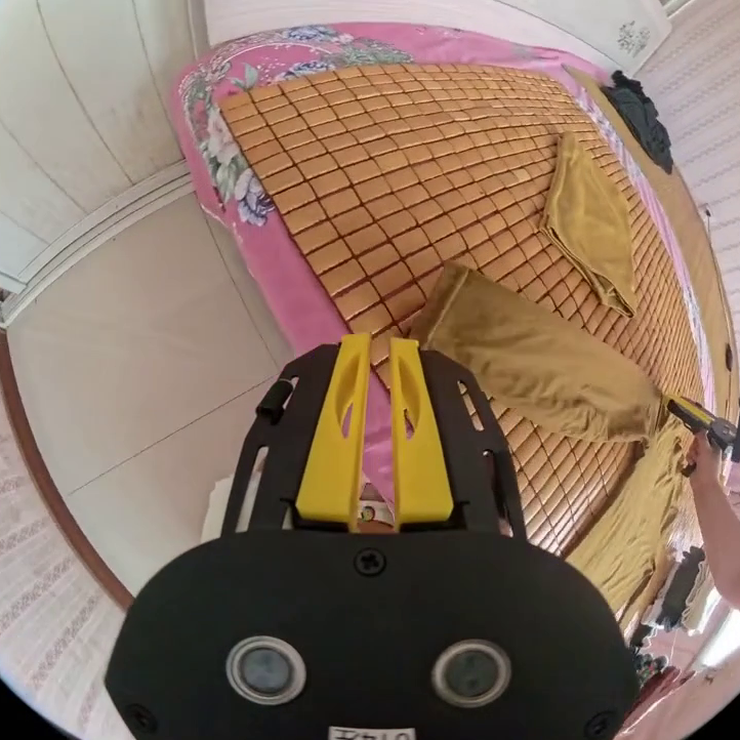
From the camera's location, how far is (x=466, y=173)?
31.4 cm

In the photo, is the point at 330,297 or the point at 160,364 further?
the point at 160,364

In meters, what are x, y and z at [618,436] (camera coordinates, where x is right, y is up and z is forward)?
(0.404, -0.122, 0.363)

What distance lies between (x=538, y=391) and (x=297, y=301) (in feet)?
0.950

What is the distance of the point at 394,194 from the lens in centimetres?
28.7

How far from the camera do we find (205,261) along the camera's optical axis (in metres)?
0.737

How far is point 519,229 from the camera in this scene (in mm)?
331

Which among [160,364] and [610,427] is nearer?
[610,427]

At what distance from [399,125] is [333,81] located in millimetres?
121

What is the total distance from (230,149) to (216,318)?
576 mm

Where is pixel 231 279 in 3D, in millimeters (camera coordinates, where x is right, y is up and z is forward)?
(-407, 254, 758)

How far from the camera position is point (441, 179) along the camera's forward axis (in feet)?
0.995

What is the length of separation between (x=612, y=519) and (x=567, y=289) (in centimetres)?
42.2

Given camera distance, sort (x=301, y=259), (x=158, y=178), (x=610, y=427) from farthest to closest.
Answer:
1. (x=158, y=178)
2. (x=610, y=427)
3. (x=301, y=259)

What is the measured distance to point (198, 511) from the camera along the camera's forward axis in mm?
717

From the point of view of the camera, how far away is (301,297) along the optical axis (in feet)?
0.917

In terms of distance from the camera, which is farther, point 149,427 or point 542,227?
point 149,427

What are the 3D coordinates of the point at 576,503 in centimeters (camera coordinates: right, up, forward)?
(30.6, -21.2, 34.6)

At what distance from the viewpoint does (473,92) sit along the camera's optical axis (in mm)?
332

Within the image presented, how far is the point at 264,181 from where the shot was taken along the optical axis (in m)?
0.250

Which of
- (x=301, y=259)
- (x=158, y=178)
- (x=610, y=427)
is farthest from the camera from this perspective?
(x=158, y=178)

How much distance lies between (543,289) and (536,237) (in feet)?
0.264

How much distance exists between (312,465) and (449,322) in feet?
0.791
